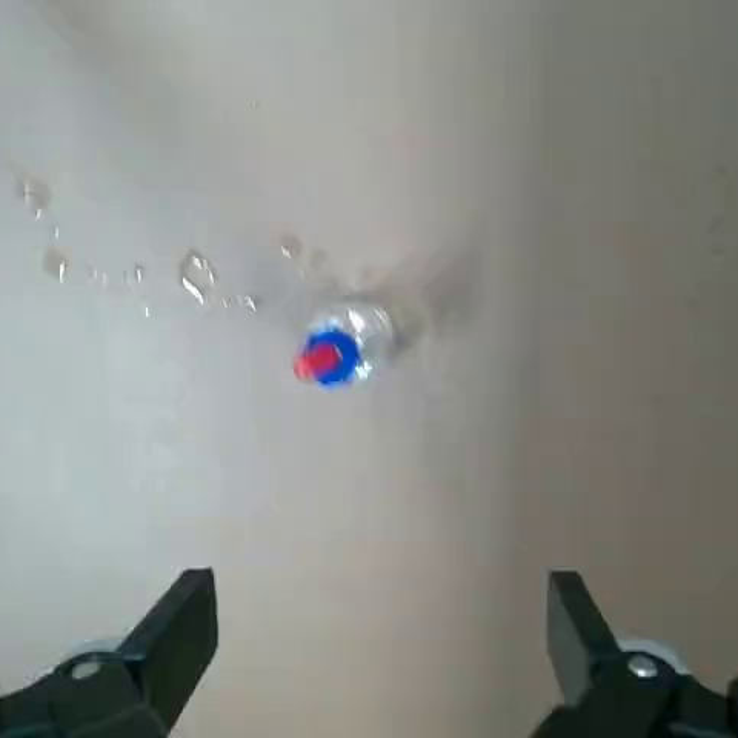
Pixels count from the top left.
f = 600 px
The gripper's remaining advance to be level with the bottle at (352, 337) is 227 mm.
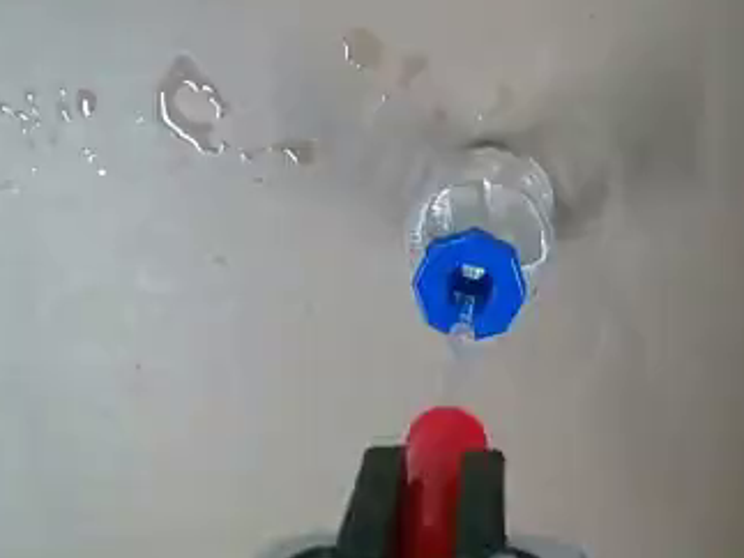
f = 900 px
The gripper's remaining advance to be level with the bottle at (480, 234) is 130 mm.
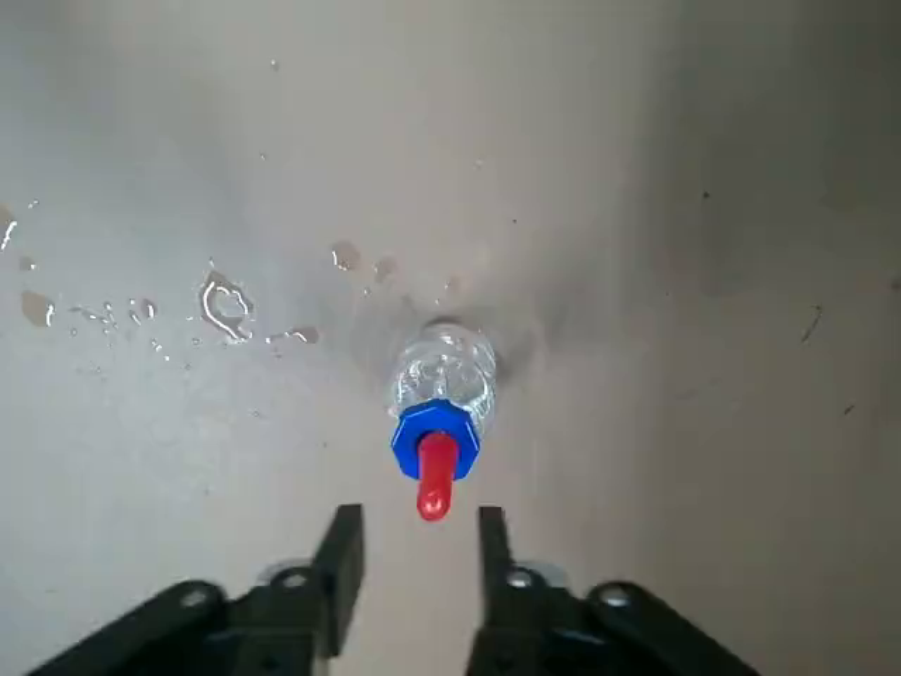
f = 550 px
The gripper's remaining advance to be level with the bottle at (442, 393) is 81 mm.
